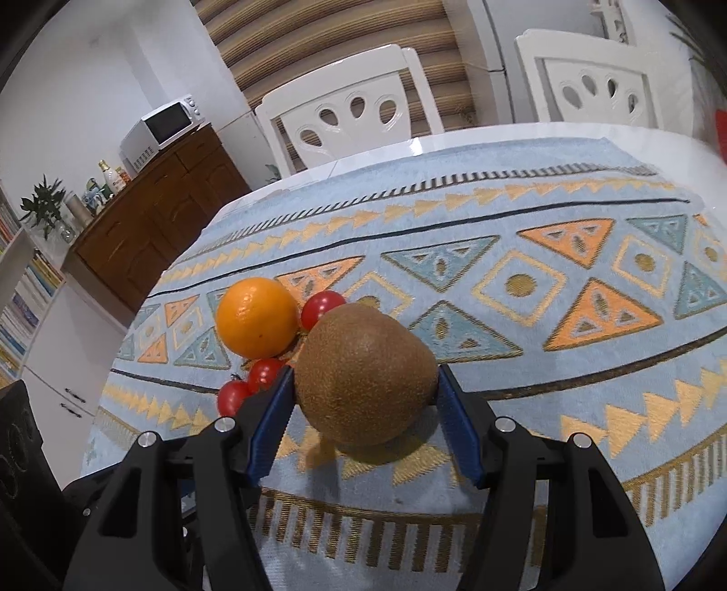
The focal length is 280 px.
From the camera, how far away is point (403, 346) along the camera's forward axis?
0.321ft

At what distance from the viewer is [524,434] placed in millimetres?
68

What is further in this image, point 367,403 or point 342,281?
point 342,281

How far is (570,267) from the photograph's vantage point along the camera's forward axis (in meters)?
0.141

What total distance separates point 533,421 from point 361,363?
0.291 ft

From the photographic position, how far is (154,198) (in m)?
0.986

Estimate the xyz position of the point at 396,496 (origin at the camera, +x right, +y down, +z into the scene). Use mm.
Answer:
(15, 91, 107)

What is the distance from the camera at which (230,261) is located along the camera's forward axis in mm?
295

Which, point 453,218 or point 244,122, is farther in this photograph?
point 244,122

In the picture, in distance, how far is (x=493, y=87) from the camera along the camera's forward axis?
2.217 feet

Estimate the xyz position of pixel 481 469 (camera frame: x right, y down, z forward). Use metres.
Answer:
(0.032, 0.045, 0.061)

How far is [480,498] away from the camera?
9.3 centimetres

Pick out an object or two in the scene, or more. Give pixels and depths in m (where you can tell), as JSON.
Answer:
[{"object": "wooden sideboard", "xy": [150, 227], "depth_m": 0.977}, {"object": "tomatoes", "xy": [323, 307]}, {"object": "brown kiwi", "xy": [366, 378], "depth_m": 0.092}]

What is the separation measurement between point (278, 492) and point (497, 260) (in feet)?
0.636

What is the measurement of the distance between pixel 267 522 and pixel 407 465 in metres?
0.087

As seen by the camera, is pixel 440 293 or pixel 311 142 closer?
pixel 440 293

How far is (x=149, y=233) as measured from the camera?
0.972m

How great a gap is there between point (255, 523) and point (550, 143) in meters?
0.465
